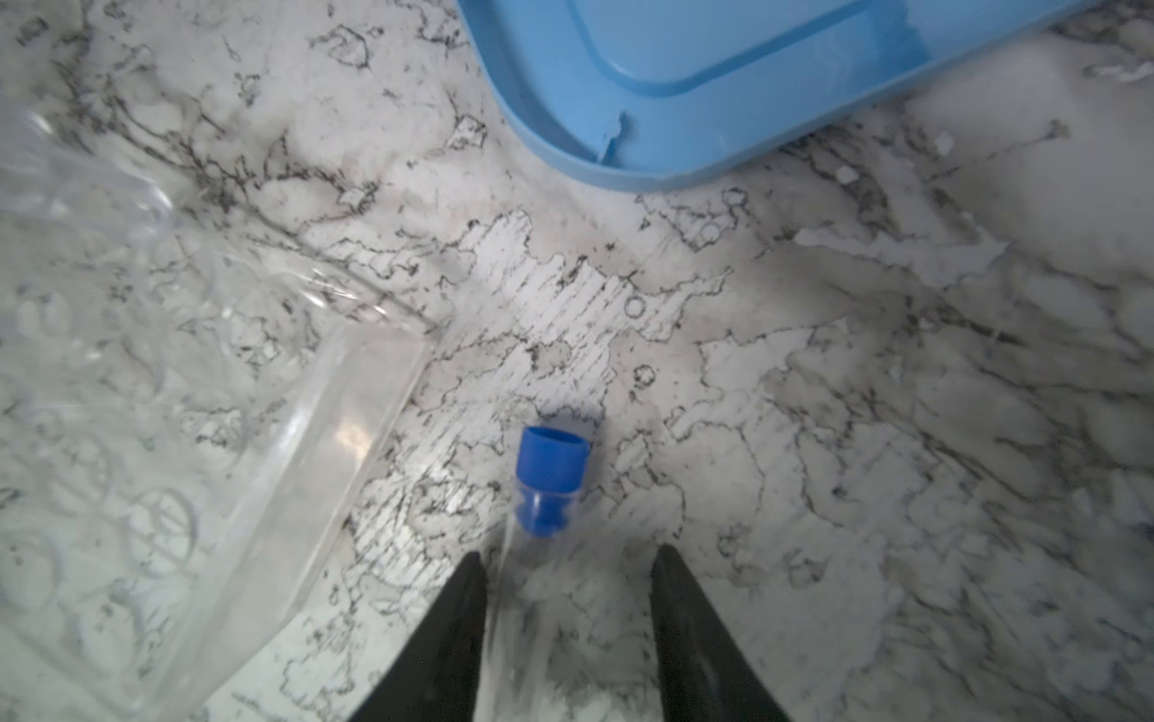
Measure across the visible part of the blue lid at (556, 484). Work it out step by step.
Physical size: about 1.4 cm
Edges: (517, 476), (579, 489)
Apparent size = sqrt((579 - 517)^2 + (489 - 476)^2) = 63 px
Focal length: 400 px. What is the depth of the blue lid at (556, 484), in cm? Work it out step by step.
Distance = focal length * physical size / apparent size = 400 * 1.4 / 63 = 8.9 cm
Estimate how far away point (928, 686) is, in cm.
9.3
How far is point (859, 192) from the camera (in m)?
0.10
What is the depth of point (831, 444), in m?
0.10
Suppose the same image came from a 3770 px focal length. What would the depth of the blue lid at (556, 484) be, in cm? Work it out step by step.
Distance = focal length * physical size / apparent size = 3770 * 1.4 / 63 = 83.8 cm
